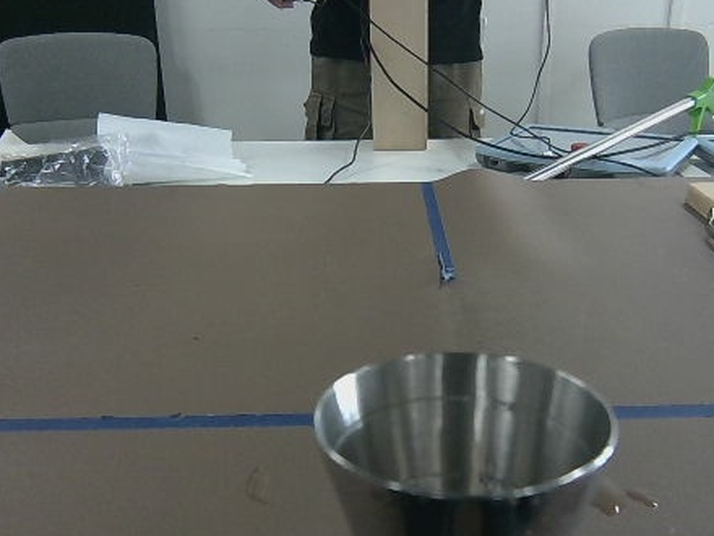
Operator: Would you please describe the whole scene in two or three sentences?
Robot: A shiny, open-topped metal cup is in the foreground, above a table covered in brown paper-like material with strips of blue tape. Behind it are white papers, clear plastic wrapping, dark cables, a wooden post and a light blue object on a white surface. A person in a dark top and khaki cargo bottoms stands at the back between two grey chairs, with their head out of view.
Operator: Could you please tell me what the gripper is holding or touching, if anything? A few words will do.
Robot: Possibly the shiny metal cup; no fingers visible
Operator: Depth check: is point (435, 520) in front of the spot at pixel (466, 479) from the camera's point of view?
Robot: yes
Operator: What depth would a depth sensor at the camera report for point (651, 364), in millimeters?
Robot: 373 millimetres
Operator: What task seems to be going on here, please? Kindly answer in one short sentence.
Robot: It may be a pouring or cup-handling task, as a metal cup is in front of the camera and there are wet-looking drops on the table covering.
Operator: Distance of point (125, 514) from the lens, in millimeters?
Robot: 287 millimetres
Operator: Camera distance of point (335, 483), in millimeters?
Robot: 183 millimetres
